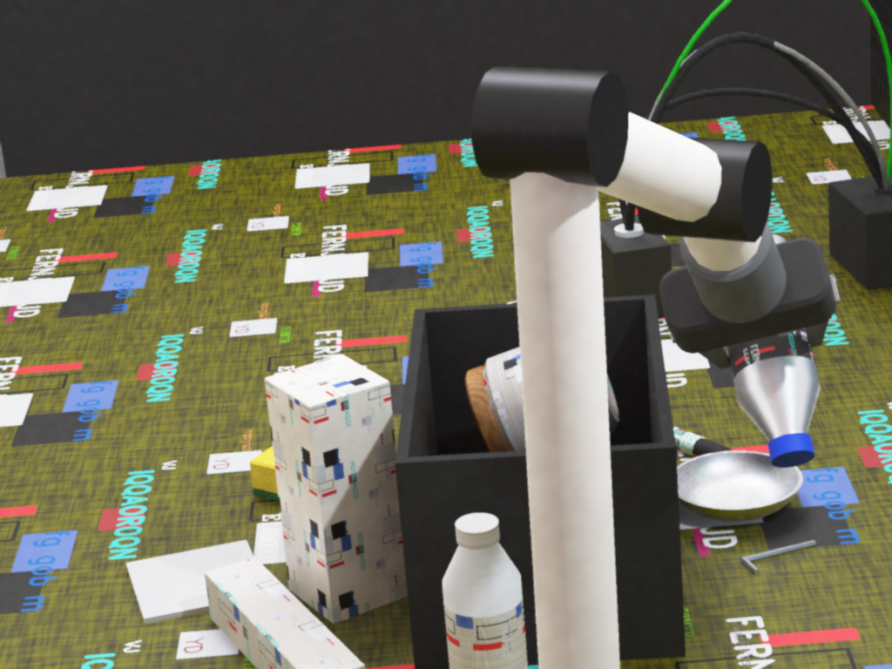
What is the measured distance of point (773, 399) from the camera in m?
1.553

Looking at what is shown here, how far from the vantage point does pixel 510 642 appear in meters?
1.594

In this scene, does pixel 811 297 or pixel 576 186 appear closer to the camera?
pixel 576 186

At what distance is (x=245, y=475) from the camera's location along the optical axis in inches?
79.99

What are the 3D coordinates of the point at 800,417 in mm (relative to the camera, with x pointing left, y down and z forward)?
(-241, 57, 1554)

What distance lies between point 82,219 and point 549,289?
1.616m

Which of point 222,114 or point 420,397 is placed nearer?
point 420,397

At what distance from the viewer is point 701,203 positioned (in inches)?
51.76

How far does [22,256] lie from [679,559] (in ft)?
3.958

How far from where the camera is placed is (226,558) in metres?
1.872

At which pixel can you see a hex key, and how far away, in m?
(773, 553), 1.811 m

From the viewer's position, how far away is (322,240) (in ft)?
8.524

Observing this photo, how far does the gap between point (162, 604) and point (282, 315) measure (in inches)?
24.79

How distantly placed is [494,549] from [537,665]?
0.145m

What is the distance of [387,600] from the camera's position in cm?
178.8

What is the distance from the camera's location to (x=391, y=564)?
5.840ft

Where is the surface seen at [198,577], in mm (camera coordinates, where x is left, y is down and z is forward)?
(200, 196, 1844)

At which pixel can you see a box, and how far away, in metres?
(337, 486), 1.732 metres

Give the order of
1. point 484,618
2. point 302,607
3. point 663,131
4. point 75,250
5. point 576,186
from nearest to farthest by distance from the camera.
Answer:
point 576,186
point 663,131
point 484,618
point 302,607
point 75,250
